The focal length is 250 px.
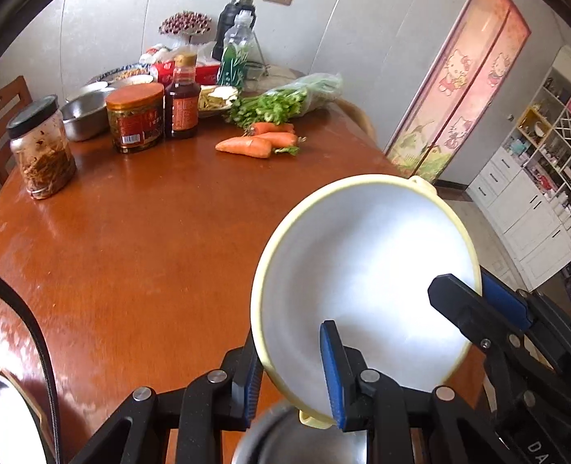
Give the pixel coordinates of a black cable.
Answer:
(40, 346)

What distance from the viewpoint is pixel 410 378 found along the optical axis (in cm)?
10.1

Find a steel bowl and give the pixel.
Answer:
(85,115)

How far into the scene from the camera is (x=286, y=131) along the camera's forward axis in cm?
44.8

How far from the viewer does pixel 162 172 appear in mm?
333

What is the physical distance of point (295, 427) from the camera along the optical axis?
0.470 feet

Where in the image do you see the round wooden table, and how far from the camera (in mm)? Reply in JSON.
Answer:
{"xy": [134, 231], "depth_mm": 258}

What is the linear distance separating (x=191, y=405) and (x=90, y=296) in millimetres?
221

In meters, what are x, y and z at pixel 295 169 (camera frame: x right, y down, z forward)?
(0.016, -0.104, 0.405)

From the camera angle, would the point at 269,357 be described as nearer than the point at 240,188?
Yes

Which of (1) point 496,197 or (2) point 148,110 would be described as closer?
(2) point 148,110

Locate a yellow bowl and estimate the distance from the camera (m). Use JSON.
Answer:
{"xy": [363, 272], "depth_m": 0.136}

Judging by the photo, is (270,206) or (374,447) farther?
(270,206)

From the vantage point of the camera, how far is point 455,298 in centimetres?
9.1

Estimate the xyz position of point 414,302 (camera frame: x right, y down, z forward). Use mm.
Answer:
(73, 38, 126)

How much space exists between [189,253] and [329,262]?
0.179 metres

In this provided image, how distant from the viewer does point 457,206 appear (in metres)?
2.257

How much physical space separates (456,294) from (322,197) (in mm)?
75

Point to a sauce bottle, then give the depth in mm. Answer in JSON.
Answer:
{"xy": [181, 100], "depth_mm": 339}

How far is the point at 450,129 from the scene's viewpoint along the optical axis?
1.609 metres

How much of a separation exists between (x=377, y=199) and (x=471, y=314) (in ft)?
0.232

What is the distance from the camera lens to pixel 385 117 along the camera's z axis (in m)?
1.432
